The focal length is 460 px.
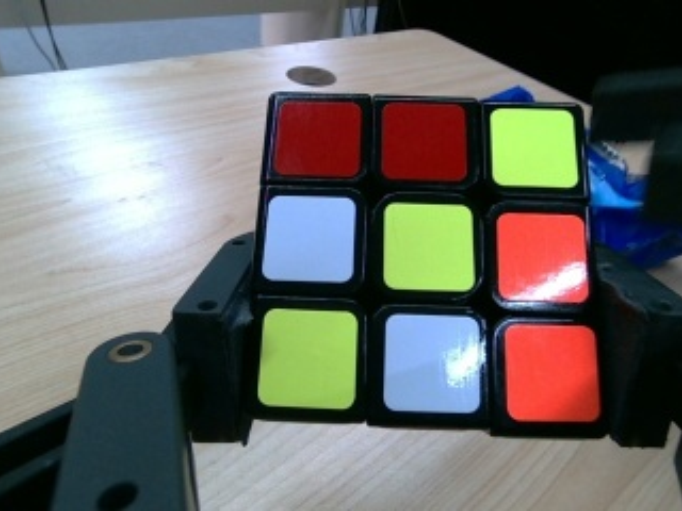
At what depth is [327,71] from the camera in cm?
47.2

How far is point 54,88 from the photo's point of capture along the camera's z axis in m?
0.38

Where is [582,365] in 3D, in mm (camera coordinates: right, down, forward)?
(43, 20, 80)

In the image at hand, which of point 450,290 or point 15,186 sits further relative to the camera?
point 15,186

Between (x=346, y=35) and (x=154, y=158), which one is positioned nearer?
(x=154, y=158)

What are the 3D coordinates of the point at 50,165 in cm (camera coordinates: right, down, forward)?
(-18.5, -5.8, 30.2)

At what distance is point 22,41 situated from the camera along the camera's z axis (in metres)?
1.32

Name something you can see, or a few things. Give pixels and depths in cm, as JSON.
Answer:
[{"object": "cube", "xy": [425, 260], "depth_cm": 8.6}]

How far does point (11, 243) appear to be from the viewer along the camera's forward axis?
0.25 m

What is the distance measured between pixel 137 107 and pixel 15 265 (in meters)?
0.18

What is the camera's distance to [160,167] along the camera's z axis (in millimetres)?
314

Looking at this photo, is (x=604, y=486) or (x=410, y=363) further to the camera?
(x=604, y=486)

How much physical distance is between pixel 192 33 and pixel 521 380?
1870 millimetres

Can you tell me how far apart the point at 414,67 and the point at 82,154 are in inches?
13.91

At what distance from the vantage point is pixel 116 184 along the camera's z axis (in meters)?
0.29

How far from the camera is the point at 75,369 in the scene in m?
0.20

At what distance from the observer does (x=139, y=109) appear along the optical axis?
14.51 inches

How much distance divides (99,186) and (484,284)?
0.903ft
